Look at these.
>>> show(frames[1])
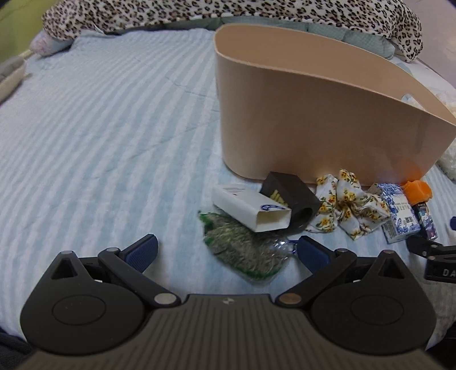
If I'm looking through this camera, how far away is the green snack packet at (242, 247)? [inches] 5.2 in
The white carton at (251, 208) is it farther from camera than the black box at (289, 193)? nope
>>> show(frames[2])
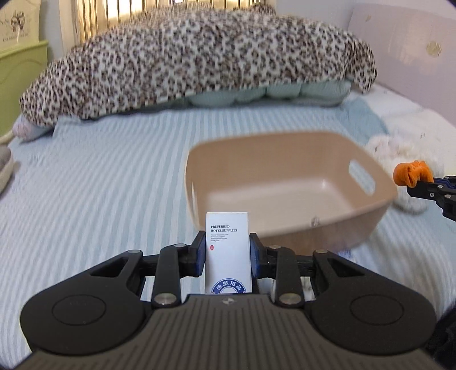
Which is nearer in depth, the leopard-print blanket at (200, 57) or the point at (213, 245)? the point at (213, 245)
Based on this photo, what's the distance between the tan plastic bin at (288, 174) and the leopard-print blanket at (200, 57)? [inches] 19.5 in
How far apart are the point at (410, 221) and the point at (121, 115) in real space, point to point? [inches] 36.8 in
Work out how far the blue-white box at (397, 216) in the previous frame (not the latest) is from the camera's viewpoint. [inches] 6.4 in
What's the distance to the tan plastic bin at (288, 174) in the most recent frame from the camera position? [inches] 16.3 in
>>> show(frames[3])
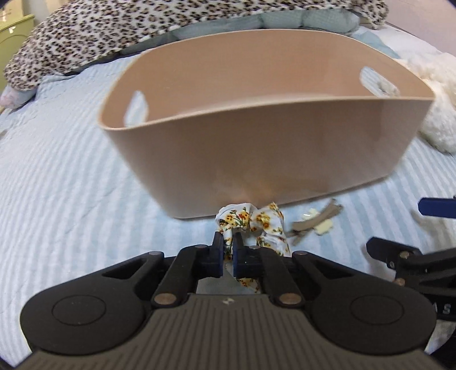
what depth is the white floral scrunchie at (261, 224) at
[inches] 5.6 in
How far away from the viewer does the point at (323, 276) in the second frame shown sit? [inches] 2.8 in
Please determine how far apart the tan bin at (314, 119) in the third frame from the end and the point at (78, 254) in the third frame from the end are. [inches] 8.5 in
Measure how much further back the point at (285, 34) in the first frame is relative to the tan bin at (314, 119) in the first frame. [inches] 4.1 in
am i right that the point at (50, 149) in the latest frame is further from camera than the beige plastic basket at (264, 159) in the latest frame yep
